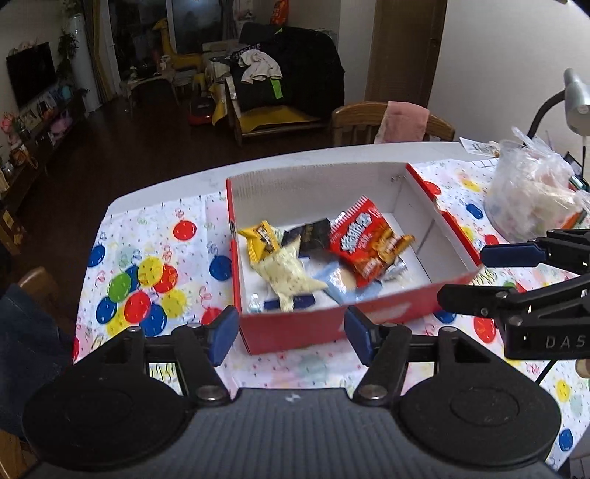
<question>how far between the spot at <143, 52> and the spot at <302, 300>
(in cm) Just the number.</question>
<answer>481.6</answer>
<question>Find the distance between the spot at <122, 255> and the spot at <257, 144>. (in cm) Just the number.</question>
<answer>178.6</answer>
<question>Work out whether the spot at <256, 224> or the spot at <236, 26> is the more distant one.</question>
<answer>spot at <236, 26></answer>
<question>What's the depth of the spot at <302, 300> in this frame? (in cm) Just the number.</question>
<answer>34.6</answer>
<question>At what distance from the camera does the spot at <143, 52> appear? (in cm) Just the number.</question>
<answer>310.8</answer>
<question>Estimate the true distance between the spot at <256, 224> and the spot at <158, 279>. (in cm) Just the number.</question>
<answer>17.4</answer>
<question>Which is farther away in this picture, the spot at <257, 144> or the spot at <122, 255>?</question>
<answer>spot at <257, 144></answer>
